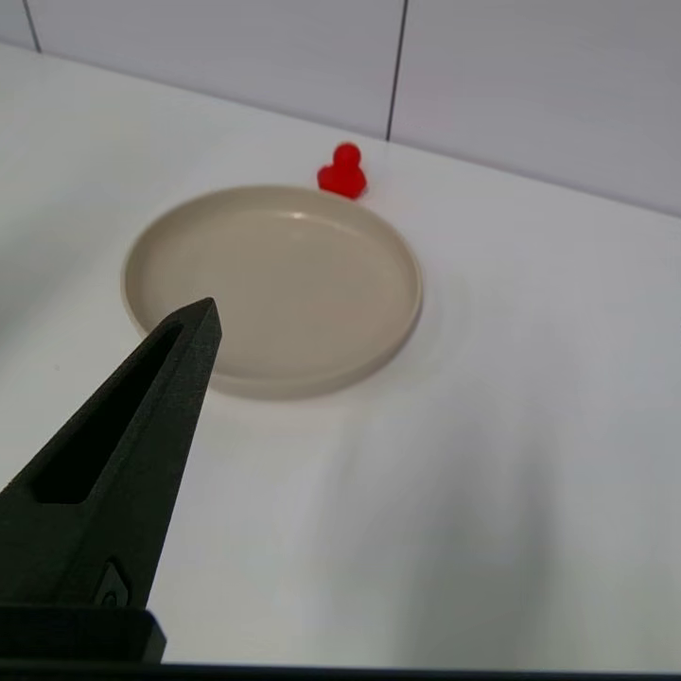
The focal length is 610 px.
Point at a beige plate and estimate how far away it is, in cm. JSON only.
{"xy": [298, 258], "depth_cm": 48.5}
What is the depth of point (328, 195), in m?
0.51
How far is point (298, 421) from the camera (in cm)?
38.6
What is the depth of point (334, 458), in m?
0.37
